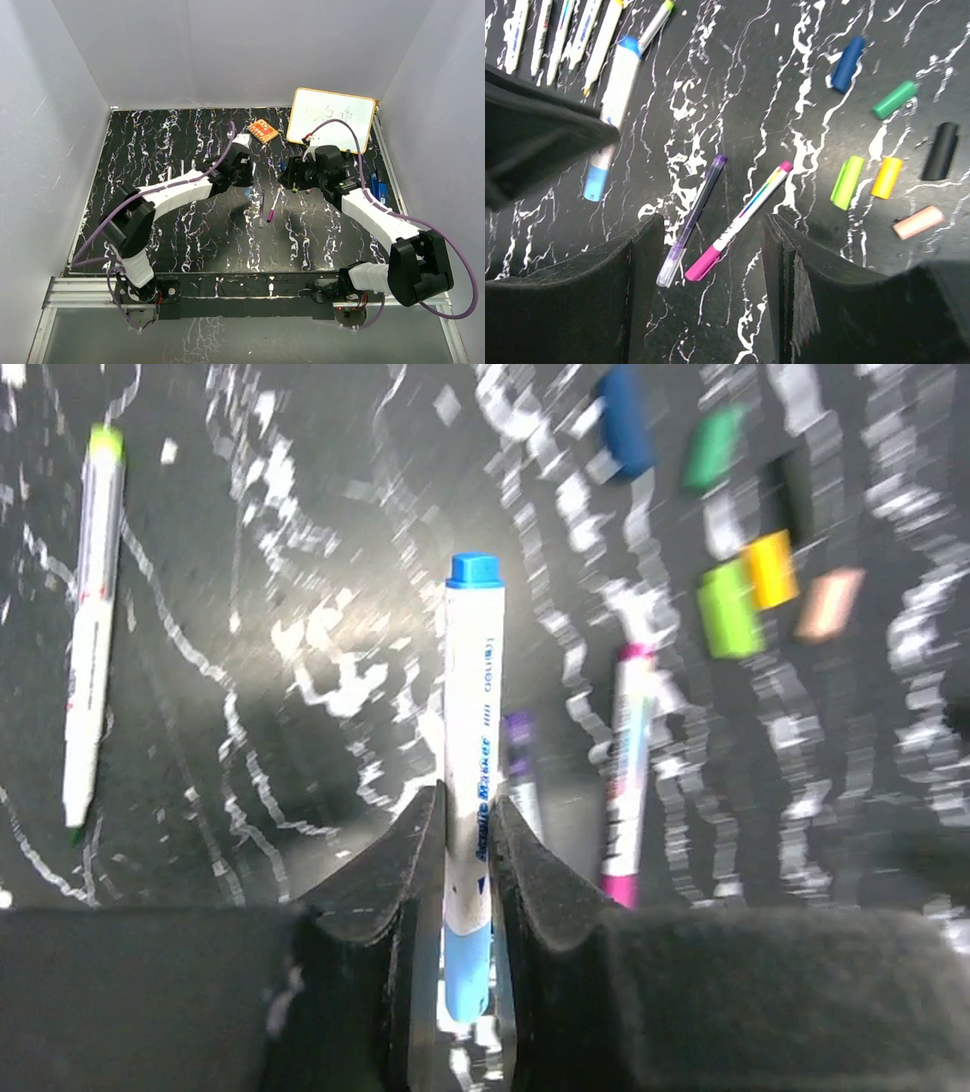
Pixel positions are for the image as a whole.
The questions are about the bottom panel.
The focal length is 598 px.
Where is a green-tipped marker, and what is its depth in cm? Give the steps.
Location: (91, 623)
Edges: (78, 830), (107, 425)
Size in the image = √((107 - 78)² + (830 - 425)²) = 406 px
True size ≈ 13.6 cm
Distance from the camera = focal length · true size / size in the image = 598 · 13.6 / 406 = 20.0 cm
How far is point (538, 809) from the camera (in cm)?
24.9
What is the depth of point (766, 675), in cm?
27.7
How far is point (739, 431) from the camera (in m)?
0.26
